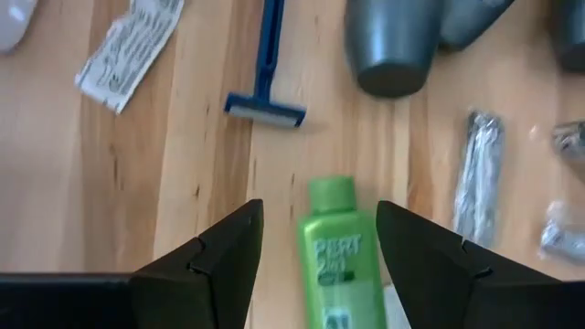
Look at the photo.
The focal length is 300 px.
Input: Is the worktop at x=183, y=164 less than 0.3 m from the camera? Return a boolean.
Output: true
Input: From this vantage point, how far off is the green tube at x=340, y=251?
Output: 0.129 m
Input: What's the range from the camera to the point at x=260, y=123?
Output: 0.157 m
Input: Next: the point at x=523, y=166 or the point at x=210, y=257, which is closer to the camera?
Output: the point at x=210, y=257
Input: From this vantage point, how far off is the point at x=223, y=308?
Output: 0.066 m
Input: What's the range from the camera to the point at x=313, y=49?
Output: 0.166 m
